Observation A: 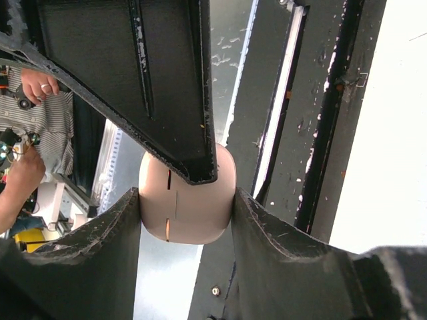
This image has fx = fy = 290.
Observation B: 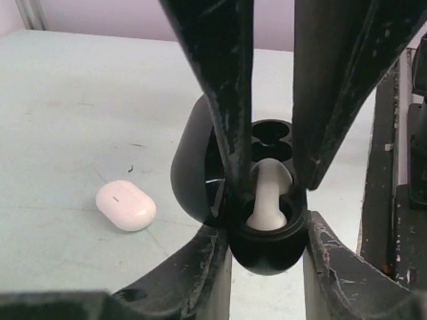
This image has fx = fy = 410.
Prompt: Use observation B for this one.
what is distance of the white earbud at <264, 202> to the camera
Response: ~11.6 cm.

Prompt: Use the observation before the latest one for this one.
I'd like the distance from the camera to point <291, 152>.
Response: ~30.3 cm.

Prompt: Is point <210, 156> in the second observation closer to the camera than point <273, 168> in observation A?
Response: Yes.

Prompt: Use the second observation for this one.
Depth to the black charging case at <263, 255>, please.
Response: ~11.3 cm.

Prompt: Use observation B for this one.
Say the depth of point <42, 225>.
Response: ~41.3 cm.

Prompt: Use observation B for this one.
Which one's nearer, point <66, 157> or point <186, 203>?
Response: Point <186, 203>.

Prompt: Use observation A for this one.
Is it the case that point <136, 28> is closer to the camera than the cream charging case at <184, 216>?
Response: Yes.

